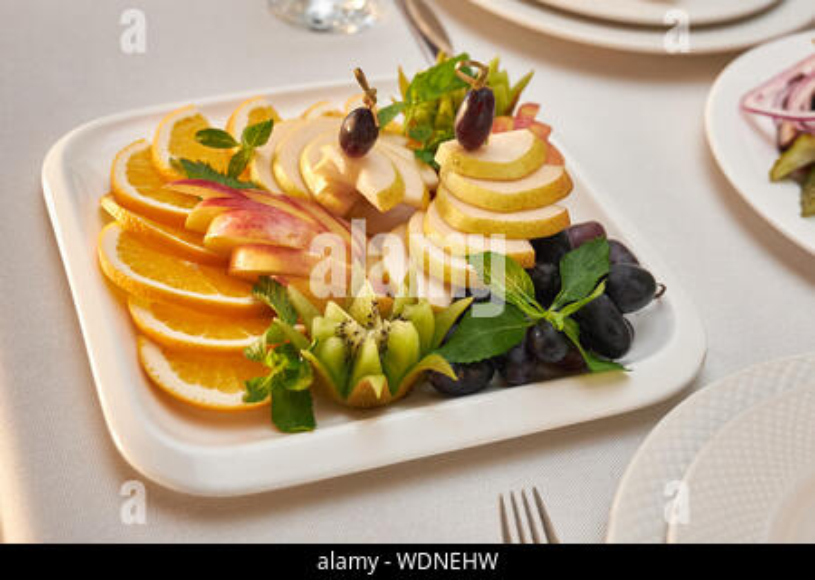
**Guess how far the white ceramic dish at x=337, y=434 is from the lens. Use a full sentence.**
Measured from the camera, the white ceramic dish at x=337, y=434 is 53.6 centimetres away.

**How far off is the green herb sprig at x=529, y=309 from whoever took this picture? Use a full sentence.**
In this image, the depth of the green herb sprig at x=529, y=309 is roughly 56.8 centimetres.

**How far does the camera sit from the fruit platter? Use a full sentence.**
The range from the camera to the fruit platter is 58.5 centimetres.

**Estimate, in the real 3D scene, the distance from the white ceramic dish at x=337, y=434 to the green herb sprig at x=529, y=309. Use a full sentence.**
Taking depth into account, the white ceramic dish at x=337, y=434 and the green herb sprig at x=529, y=309 are 10.9 centimetres apart.

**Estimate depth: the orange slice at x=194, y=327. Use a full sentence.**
The photo places the orange slice at x=194, y=327 at a depth of 56.7 centimetres.

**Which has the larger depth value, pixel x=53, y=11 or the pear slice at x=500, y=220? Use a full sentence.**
In terms of distance to the camera, between pixel x=53, y=11 and the pear slice at x=500, y=220 the larger belongs to pixel x=53, y=11.

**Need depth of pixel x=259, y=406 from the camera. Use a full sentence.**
In this image, the depth of pixel x=259, y=406 is roughly 55.2 centimetres.

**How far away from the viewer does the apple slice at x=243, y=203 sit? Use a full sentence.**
The depth of the apple slice at x=243, y=203 is 59.1 centimetres.

